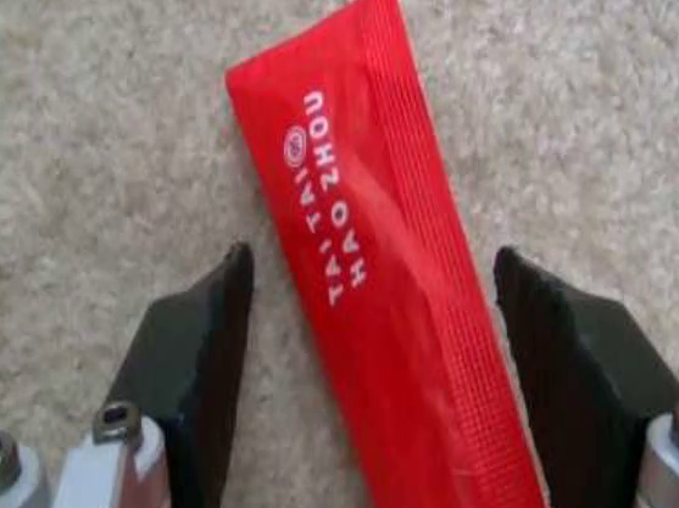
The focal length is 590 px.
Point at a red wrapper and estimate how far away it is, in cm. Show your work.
Pixel: (405, 350)
Edges: (327, 379), (493, 327)
Size in pixels = sqrt((493 - 327)^2 + (379 - 327)^2) = 174 px
Real size: about 4.1 cm
Depth = focal length * real size / size in pixels = 590 * 4.1 / 174 = 13.9 cm
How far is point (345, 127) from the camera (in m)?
0.14
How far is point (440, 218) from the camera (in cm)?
13.9
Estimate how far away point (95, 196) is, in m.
0.14
